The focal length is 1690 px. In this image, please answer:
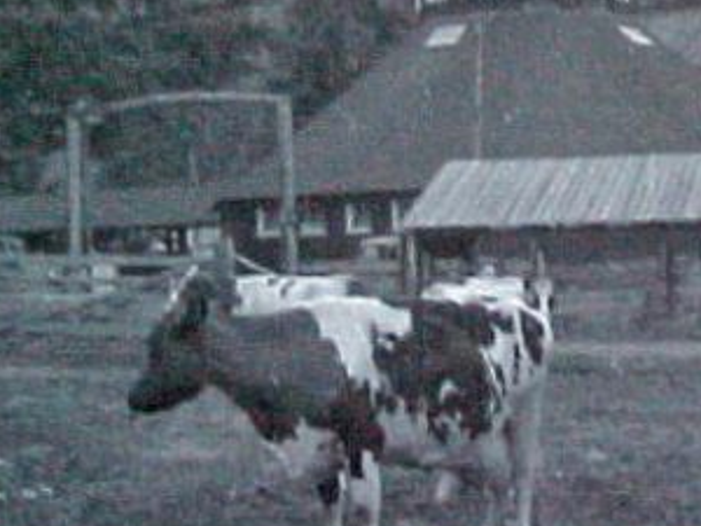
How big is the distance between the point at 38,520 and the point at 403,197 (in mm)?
22259

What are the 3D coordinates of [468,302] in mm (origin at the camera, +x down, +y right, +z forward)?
(250, 745, 10691)

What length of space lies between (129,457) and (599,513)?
3.77m

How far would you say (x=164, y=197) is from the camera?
93.1ft

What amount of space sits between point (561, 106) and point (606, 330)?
409 inches

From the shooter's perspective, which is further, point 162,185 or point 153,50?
point 162,185

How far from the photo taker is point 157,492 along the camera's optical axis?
11.4 metres

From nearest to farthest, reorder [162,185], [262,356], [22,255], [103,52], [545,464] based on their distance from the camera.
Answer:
[262,356] → [545,464] → [103,52] → [22,255] → [162,185]

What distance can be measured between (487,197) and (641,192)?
2337 millimetres

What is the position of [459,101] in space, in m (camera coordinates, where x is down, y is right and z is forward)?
(-3.25, 2.19, 33.96)

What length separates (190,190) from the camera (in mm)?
27824

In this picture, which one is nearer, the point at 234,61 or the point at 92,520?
the point at 92,520

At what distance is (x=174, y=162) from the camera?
25566 millimetres

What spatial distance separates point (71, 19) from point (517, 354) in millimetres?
6449

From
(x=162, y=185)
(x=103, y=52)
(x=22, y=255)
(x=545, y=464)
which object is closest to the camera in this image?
(x=545, y=464)

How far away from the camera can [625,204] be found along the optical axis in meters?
25.1

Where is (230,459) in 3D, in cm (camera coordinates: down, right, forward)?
(148, -91, 1299)

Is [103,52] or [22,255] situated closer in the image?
[103,52]

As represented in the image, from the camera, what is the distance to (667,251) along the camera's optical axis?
24181mm

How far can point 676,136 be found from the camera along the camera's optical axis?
110ft

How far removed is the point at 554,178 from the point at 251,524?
16336 millimetres

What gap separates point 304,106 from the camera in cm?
3912

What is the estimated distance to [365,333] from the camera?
9.90 m
